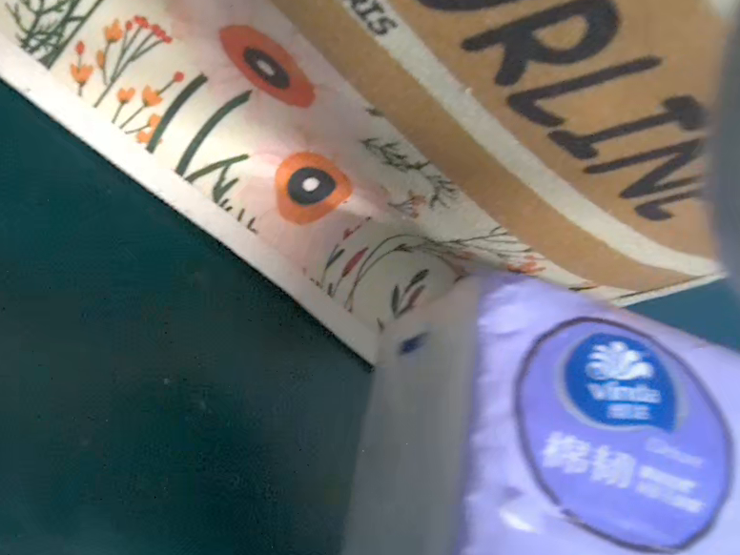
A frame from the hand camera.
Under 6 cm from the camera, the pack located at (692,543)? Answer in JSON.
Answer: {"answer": false}
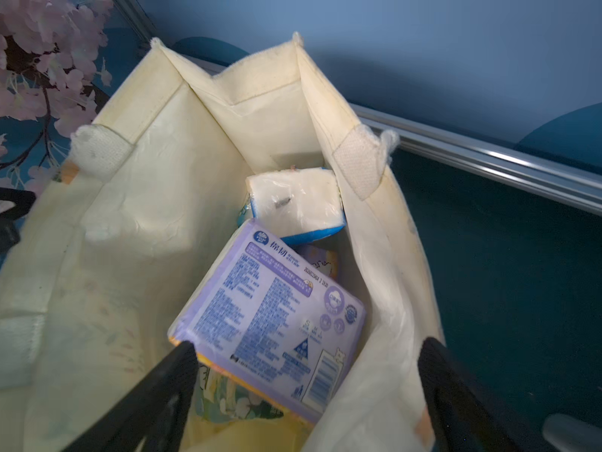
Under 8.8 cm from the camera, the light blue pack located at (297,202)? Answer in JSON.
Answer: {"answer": false}
